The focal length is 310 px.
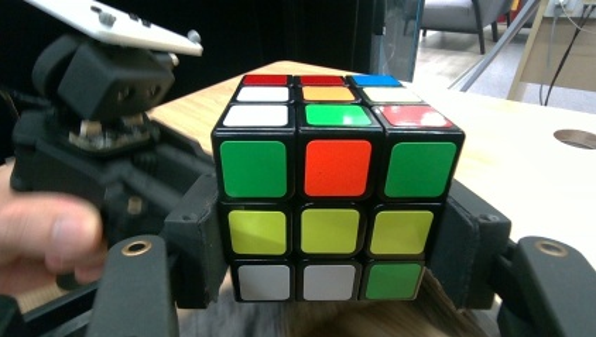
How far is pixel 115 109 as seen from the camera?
0.460 feet

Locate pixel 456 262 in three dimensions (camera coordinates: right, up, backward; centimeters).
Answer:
(3.9, -2.3, -7.6)

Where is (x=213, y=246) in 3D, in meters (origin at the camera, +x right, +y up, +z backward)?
(-0.021, -0.019, -0.077)

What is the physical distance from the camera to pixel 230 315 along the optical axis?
18.4cm

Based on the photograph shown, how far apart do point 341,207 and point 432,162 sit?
0.083 ft

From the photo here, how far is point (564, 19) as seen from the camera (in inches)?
45.44

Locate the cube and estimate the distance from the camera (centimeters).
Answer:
(336, 191), 7.8 centimeters

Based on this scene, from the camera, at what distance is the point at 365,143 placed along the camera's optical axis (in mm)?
72

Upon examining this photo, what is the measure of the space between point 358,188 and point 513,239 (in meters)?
0.232

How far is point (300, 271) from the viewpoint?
9.0cm

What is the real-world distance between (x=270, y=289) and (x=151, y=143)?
4.52 inches

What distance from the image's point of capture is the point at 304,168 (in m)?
0.075

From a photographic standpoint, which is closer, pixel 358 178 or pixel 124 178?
pixel 358 178

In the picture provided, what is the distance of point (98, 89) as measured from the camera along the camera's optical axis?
0.416 ft

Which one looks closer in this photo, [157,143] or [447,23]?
[157,143]

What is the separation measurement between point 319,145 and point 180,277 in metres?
0.044

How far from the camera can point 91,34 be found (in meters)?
0.114

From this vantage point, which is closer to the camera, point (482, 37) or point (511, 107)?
point (511, 107)
